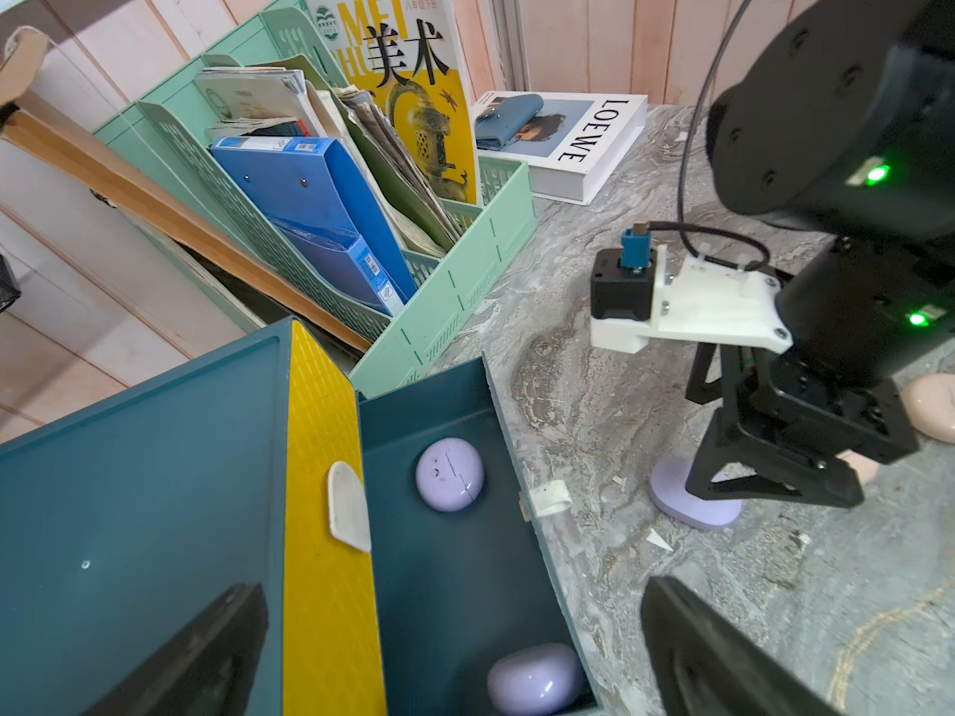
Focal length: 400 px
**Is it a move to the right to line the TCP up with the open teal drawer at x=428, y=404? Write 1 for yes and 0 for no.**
0

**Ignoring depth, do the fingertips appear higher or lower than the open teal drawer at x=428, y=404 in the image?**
In the image, the fingertips appear lower than the open teal drawer at x=428, y=404.

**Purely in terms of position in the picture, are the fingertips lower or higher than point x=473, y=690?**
In the picture, the fingertips appear higher than point x=473, y=690.

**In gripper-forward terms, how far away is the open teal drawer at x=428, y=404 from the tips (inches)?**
The fingertips would come level with the open teal drawer at x=428, y=404 after a forward move of 7.4 in.

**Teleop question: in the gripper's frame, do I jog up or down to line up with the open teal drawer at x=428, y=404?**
In the gripper's frame, pointing straight at the open teal drawer at x=428, y=404 requires the gripper to move down.

